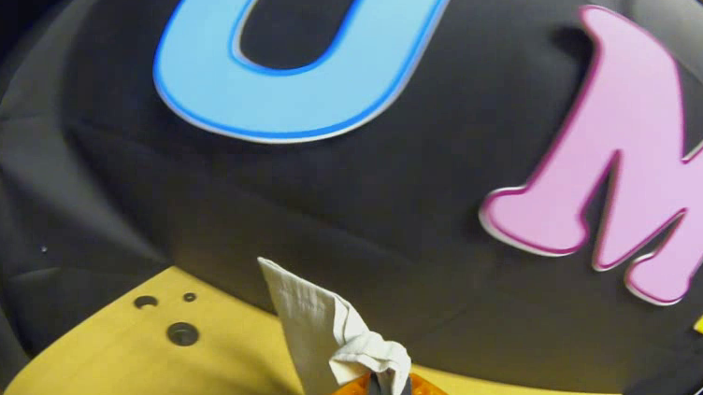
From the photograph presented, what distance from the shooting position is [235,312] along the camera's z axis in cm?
45.9

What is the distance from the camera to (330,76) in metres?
0.233

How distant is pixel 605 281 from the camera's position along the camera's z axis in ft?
0.749

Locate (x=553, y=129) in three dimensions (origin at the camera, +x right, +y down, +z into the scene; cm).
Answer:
(16.0, -7.1, 19.8)

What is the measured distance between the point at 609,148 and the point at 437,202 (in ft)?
0.552

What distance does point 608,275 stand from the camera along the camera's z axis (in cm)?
22.4

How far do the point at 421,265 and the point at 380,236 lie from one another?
5.5 cm

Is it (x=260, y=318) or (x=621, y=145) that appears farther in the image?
(x=260, y=318)

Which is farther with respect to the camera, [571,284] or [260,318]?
[260,318]

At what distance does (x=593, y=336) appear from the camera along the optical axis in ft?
0.865

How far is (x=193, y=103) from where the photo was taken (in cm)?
27.2

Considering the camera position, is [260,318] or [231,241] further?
[260,318]

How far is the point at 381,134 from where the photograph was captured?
24.5cm

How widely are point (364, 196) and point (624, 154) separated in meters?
0.246

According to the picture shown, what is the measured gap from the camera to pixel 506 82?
198 millimetres

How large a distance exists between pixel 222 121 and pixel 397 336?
0.375 metres

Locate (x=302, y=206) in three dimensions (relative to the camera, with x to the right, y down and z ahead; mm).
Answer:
(-50, 10, 301)

